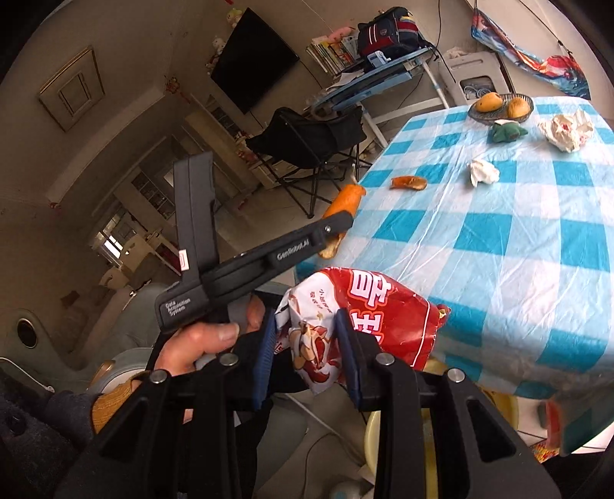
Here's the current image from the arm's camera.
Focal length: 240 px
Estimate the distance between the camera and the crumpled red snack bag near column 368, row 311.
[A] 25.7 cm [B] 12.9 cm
B
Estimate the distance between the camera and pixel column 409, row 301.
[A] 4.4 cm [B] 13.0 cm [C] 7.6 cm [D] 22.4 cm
B
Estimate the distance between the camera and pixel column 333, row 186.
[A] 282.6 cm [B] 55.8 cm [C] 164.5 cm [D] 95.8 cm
C
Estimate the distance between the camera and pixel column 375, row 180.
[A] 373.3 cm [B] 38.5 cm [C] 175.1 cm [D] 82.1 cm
B
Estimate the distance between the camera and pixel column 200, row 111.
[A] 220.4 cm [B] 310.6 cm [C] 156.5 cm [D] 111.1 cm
B
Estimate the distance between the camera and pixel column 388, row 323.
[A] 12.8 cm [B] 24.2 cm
A
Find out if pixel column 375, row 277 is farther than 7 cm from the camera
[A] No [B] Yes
B
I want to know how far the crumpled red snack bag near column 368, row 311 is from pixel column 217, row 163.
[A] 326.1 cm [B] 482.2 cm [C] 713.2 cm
B
